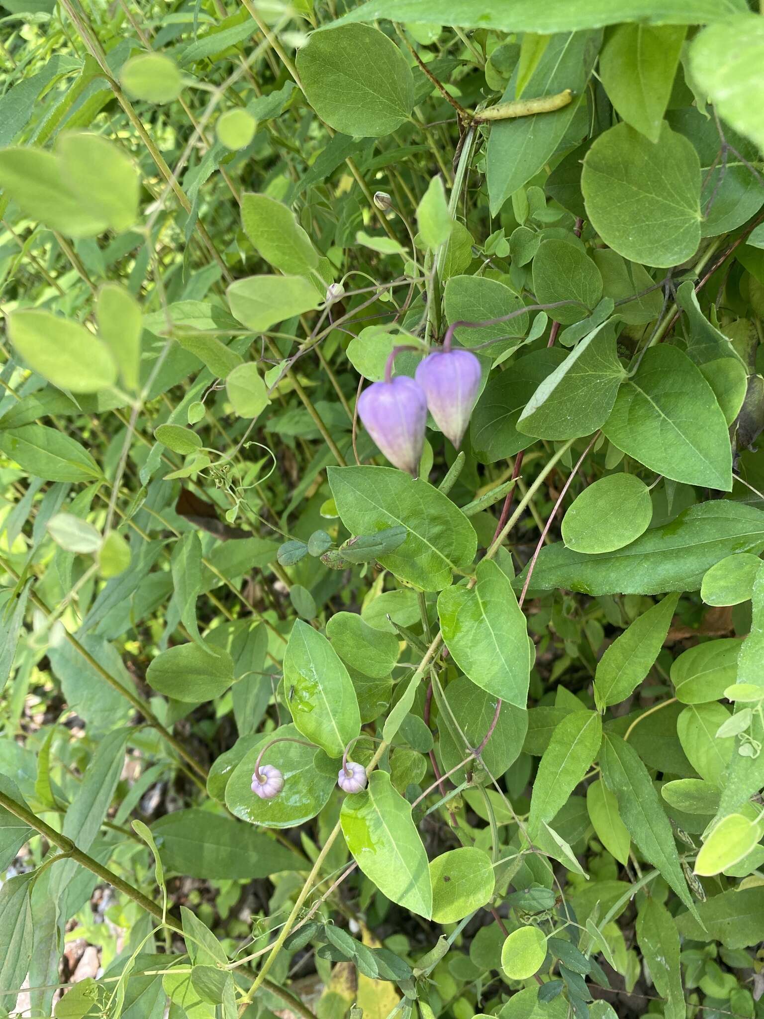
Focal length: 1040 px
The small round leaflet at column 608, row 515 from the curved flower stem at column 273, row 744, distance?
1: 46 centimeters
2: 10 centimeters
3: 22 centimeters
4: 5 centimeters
2
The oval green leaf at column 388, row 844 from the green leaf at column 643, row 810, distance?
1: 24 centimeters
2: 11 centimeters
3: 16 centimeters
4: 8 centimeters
4
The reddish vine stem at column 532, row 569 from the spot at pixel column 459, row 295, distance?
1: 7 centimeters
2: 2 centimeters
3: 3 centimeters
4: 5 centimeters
1
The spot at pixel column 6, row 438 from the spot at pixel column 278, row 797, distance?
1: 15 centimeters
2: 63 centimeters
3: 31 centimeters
1
